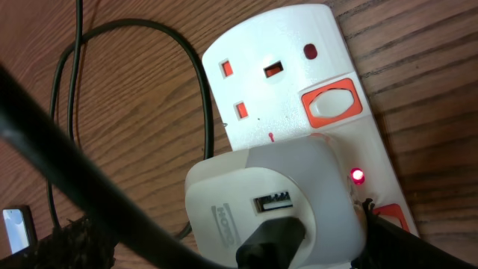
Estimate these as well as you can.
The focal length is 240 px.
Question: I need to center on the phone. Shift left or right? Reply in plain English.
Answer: Aligning the TCP with the phone requires a shift to the left.

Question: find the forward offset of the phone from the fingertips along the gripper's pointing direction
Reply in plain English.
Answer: In the pointing direction, the distance still to close between the jaws and the phone is 18 cm.

